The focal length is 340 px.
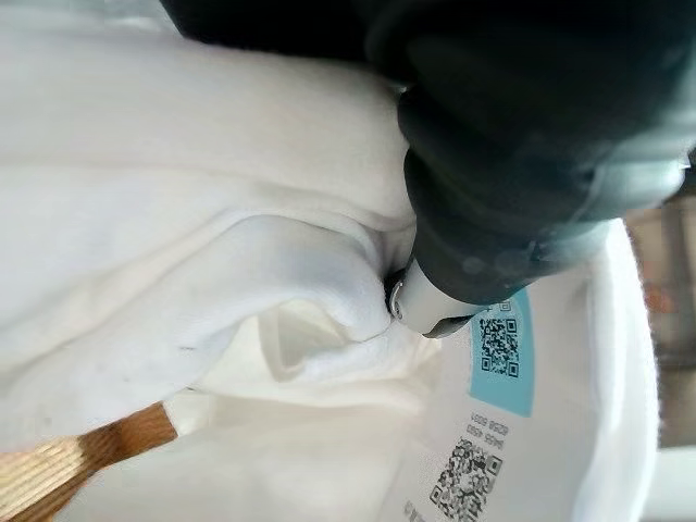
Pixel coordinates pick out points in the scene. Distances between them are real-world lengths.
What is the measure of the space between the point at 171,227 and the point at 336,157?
47 mm

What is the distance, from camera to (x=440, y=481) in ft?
0.31

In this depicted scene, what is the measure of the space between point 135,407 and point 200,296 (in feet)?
0.16

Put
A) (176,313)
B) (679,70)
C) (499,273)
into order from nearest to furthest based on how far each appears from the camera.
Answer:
(679,70) → (499,273) → (176,313)

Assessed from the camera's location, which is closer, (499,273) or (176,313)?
(499,273)

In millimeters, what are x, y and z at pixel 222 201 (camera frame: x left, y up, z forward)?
(34, 19, 81)

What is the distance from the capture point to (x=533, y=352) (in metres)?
0.07

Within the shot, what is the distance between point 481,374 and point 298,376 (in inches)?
2.09

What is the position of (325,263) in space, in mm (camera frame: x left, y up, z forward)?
(8, 4, 76)

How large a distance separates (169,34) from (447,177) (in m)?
0.07

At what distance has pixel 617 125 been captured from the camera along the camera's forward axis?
3.8 cm

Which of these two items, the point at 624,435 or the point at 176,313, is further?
the point at 176,313

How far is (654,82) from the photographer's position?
0.03m

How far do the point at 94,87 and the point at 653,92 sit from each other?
0.10m

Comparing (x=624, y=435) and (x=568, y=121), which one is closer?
(x=568, y=121)

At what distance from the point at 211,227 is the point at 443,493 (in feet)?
0.31

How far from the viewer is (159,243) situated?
0.09 metres

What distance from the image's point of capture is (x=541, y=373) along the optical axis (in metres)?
0.07

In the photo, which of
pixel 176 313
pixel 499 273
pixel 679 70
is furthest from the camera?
pixel 176 313

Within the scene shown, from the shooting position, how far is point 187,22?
0.203 ft

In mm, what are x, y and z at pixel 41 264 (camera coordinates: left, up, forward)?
(84, 4, 88)

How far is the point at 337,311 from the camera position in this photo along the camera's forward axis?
80 mm

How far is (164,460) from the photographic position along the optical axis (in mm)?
188
